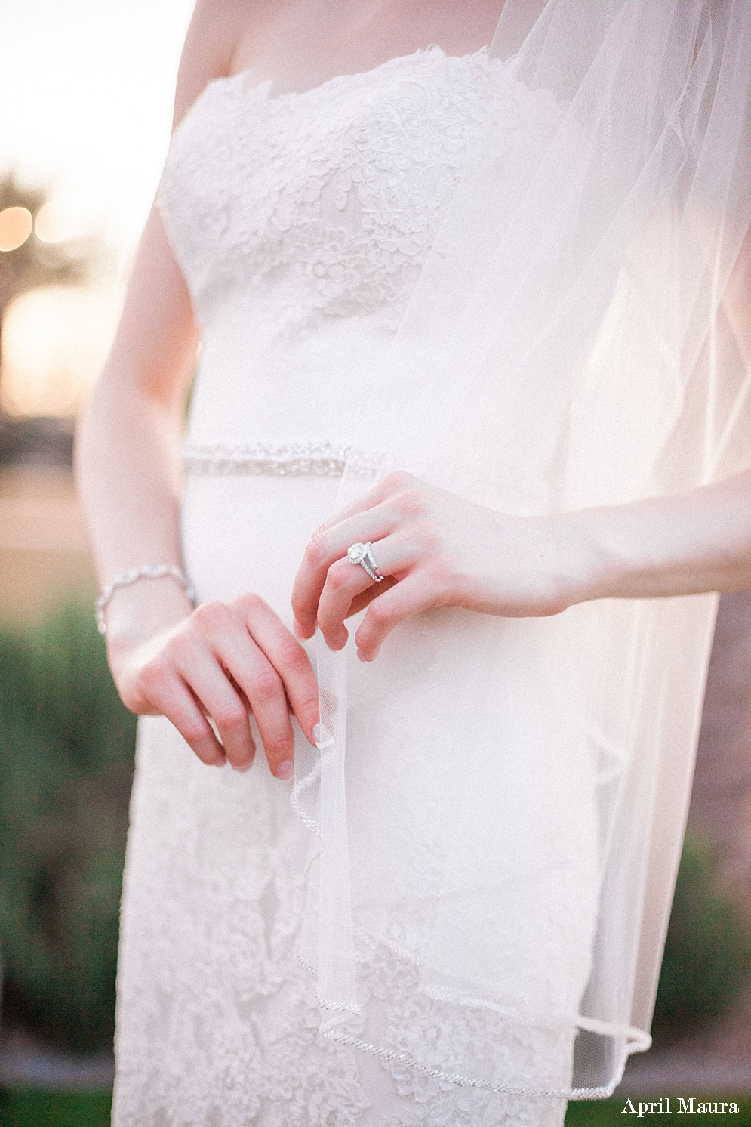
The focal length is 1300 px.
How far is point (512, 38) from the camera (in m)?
0.693
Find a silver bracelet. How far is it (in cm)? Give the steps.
Pixel: (141, 575)
Edge pixels: (93, 604), (183, 572)
Apparent size = √((183 − 93)² + (604 − 572)²) = 96 px
True size ≈ 5.5 cm
Depth = focal length × true size / apparent size = 1300 × 5.5 / 96 = 74.5 cm
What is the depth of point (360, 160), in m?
0.680
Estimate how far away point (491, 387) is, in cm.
64.2
